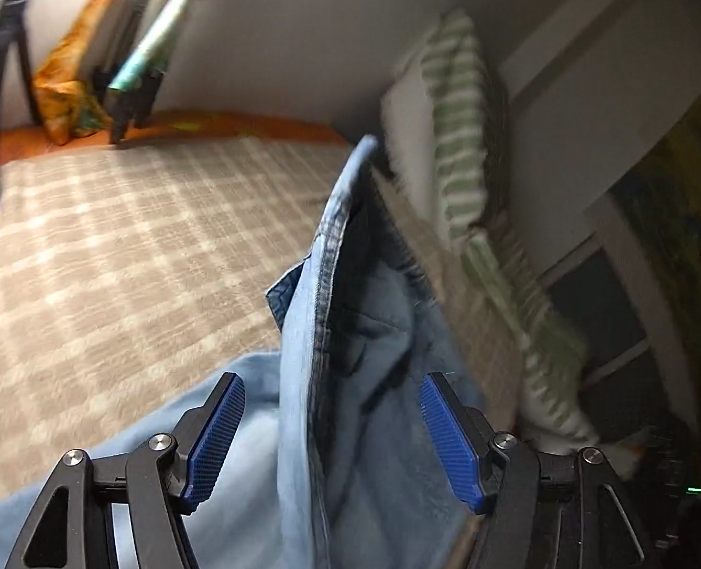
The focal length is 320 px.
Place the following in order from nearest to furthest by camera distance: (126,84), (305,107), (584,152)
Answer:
1. (126,84)
2. (305,107)
3. (584,152)

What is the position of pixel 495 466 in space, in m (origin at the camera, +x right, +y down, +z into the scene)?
(0.038, 0.046, 0.068)

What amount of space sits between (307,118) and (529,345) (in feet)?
1.932

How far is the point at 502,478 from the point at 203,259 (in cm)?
24.9

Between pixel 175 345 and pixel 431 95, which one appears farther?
pixel 431 95

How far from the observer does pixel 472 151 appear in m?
0.509

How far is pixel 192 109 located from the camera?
0.339 meters

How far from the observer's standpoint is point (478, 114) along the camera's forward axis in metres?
0.481

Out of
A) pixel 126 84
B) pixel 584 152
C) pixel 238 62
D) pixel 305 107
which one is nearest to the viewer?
pixel 126 84

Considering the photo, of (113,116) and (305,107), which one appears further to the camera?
(305,107)

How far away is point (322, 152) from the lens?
1.513ft

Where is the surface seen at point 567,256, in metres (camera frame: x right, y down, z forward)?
(0.921, -0.124, 1.142)

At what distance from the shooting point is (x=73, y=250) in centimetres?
17.1

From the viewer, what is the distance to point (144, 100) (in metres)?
0.240

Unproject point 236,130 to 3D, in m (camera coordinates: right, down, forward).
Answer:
(-0.147, -0.202, 0.369)

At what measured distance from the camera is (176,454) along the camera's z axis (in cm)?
6.3

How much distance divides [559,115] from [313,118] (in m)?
1.042

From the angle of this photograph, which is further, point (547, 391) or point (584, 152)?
point (584, 152)

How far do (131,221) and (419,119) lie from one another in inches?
19.70

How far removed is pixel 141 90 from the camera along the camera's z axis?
0.728 feet

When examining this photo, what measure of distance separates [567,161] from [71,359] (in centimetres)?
144.1

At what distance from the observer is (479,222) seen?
55.2 centimetres
